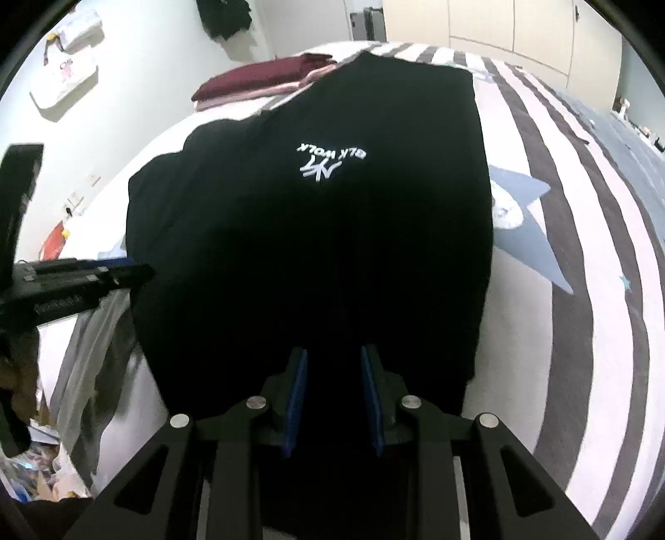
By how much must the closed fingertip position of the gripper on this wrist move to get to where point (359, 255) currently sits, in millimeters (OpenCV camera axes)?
(13, -54, 11)

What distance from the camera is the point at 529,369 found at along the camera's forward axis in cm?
9.8

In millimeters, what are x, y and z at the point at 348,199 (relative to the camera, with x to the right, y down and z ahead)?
(10, -58, 160)

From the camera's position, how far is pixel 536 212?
14.5cm

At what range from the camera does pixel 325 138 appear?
0.685ft

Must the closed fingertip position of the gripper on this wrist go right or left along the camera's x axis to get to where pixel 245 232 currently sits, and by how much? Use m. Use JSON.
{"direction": "left", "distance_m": 0.059}

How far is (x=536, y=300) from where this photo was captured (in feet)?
0.375

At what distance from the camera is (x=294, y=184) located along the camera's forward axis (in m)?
0.177

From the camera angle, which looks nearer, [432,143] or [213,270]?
[213,270]

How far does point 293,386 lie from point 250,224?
0.117 m

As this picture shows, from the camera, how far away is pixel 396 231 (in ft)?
0.473

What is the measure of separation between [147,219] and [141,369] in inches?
6.17

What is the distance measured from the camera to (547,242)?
5.14 inches

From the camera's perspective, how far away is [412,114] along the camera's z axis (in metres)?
0.224

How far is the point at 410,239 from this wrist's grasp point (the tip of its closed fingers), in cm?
7.8

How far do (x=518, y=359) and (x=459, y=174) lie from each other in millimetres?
137

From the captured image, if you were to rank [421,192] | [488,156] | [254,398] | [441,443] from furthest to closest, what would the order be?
[488,156], [421,192], [254,398], [441,443]

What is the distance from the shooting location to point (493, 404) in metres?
0.095

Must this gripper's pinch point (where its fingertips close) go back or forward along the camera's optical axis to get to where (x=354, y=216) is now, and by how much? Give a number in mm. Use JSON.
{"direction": "forward", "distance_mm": 23}

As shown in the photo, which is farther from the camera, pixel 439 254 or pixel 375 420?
pixel 439 254

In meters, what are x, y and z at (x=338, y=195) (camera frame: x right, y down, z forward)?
(0.004, -0.061, 0.163)

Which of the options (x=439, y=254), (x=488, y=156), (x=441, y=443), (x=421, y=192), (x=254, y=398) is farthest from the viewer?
(x=488, y=156)

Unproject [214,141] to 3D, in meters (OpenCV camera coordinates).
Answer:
(-0.149, -0.185, 0.260)

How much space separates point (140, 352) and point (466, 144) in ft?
1.036

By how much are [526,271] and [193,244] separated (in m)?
0.222

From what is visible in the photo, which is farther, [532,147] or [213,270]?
[532,147]

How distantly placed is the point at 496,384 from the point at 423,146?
0.617ft
